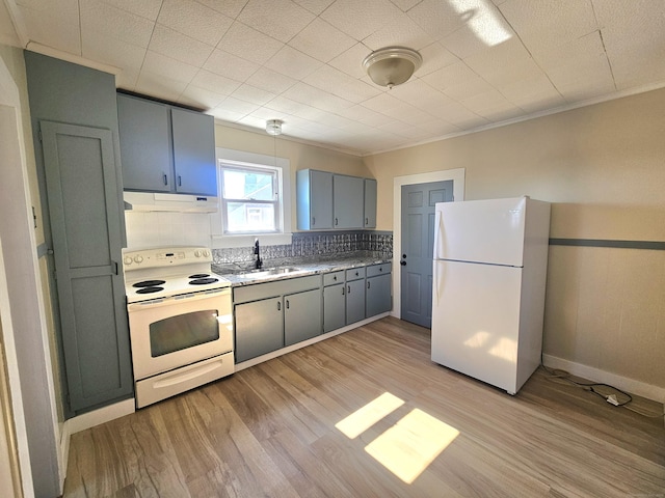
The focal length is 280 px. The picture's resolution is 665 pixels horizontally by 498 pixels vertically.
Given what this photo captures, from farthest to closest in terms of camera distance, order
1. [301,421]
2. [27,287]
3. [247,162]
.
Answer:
[247,162], [301,421], [27,287]

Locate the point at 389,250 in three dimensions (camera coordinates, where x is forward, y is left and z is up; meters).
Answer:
(4.16, -0.84, -0.02)

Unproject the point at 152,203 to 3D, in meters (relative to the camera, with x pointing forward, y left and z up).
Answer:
(2.24, 1.44, 0.36)

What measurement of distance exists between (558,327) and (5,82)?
13.3 ft

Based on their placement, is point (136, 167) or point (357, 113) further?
point (357, 113)

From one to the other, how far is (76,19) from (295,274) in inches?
90.0

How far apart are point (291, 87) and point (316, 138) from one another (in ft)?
4.58

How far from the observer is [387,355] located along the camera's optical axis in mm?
2973

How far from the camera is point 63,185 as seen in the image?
1.77 meters

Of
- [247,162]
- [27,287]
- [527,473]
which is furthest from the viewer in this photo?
[247,162]

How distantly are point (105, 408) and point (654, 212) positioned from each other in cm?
433

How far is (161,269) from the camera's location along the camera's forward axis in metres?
2.58

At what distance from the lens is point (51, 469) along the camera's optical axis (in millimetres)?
1420

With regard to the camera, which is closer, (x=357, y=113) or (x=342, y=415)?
(x=342, y=415)

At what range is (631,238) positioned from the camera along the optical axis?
7.45 ft

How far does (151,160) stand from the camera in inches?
89.4

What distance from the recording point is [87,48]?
166cm

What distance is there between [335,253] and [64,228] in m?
3.02

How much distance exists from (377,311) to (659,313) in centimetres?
264

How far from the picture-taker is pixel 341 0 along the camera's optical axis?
130 centimetres

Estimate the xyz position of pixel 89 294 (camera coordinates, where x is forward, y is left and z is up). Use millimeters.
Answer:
(1890, 1635, -305)

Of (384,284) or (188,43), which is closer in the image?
(188,43)

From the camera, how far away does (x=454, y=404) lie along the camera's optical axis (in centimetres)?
219
